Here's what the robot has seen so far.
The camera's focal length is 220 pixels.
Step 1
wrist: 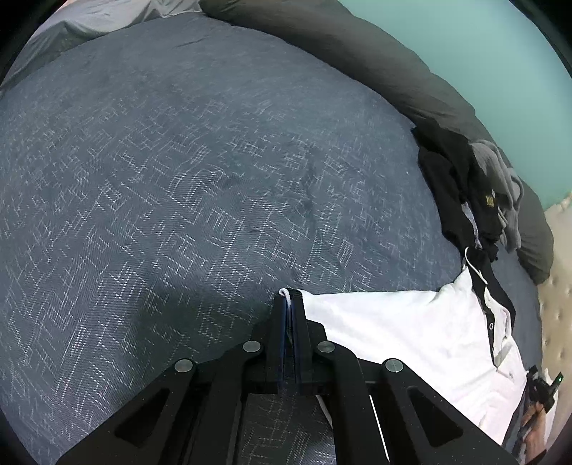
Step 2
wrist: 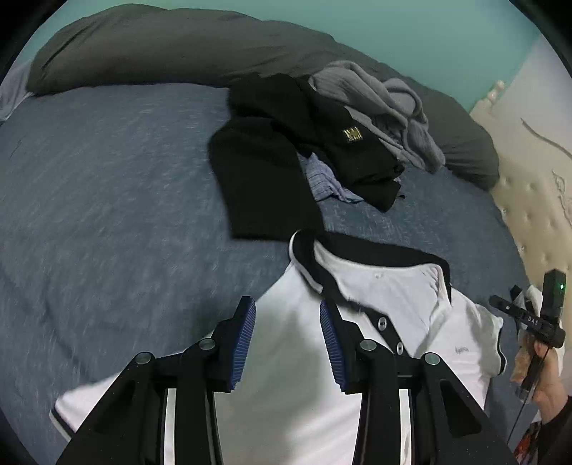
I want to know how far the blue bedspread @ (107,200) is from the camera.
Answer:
7.3in.
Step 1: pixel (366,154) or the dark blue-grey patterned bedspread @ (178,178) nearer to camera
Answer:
The dark blue-grey patterned bedspread @ (178,178).
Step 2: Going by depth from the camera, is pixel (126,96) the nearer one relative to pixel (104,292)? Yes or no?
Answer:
No.
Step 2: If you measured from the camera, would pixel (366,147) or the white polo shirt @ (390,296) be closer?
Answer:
The white polo shirt @ (390,296).
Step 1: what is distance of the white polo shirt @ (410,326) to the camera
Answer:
6.0in.
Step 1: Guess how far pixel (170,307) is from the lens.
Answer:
3.9in.
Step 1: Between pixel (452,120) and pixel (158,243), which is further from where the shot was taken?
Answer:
Pixel (452,120).
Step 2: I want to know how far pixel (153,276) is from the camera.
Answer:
6.8in.
